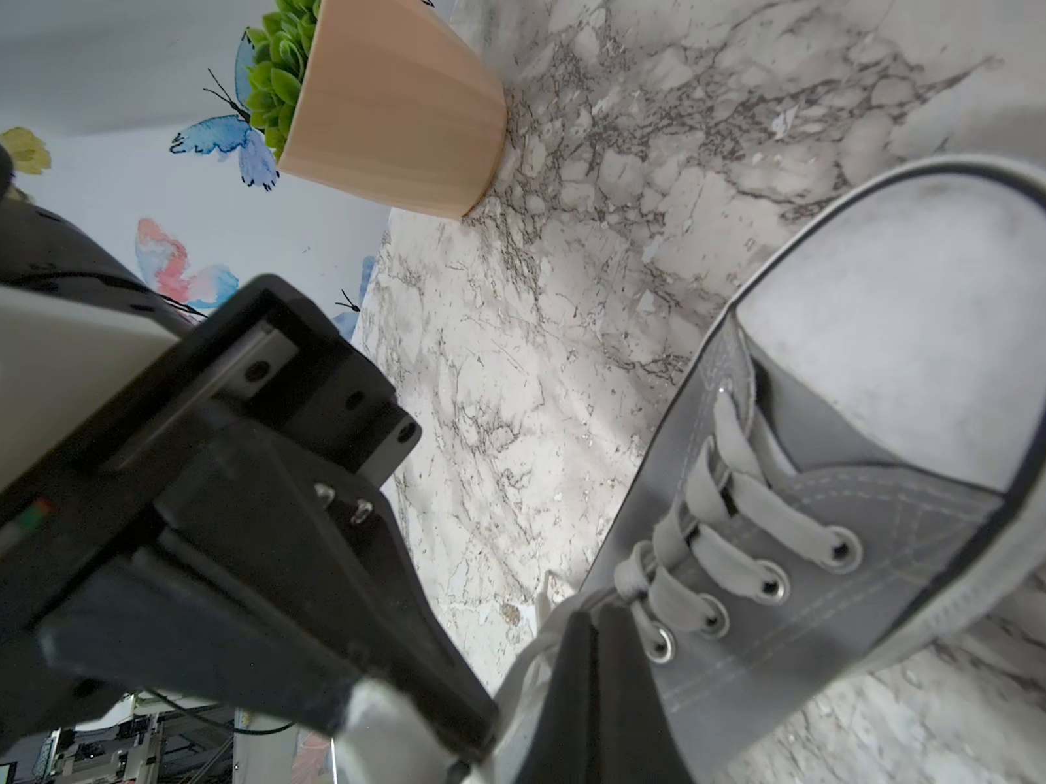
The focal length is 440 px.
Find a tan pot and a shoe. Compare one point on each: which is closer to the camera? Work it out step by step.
Tan pot: at (399, 121), depth ≈ 27.1 cm
Shoe: at (892, 431), depth ≈ 8.6 cm
Comparison: 8.6 < 27.1
Closer: shoe
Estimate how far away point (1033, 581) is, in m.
0.099
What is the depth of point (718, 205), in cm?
17.8
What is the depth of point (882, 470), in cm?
8.7
